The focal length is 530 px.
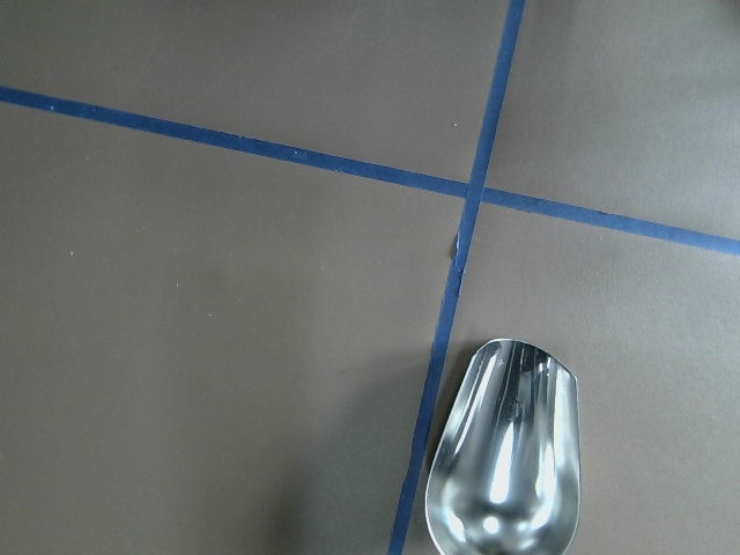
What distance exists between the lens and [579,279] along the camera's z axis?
364 mm

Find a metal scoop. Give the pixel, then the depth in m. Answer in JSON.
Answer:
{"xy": [503, 457], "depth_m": 0.352}

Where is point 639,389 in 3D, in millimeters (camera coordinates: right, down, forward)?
(186, 78, 370)

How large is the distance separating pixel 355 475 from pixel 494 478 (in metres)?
0.094

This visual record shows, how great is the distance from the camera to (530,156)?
1.176 feet

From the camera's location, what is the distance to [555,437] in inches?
13.91

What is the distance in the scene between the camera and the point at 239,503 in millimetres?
370

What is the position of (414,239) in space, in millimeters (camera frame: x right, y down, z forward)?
(29, -24, 360)

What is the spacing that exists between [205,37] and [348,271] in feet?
0.591

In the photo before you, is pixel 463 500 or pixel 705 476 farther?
pixel 705 476

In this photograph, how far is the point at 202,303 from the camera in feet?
1.186

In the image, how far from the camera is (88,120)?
354mm

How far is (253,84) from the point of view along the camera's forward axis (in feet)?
1.159

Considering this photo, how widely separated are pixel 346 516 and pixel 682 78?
1.232 feet

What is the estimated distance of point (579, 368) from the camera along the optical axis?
368mm

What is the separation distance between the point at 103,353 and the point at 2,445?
9.6cm
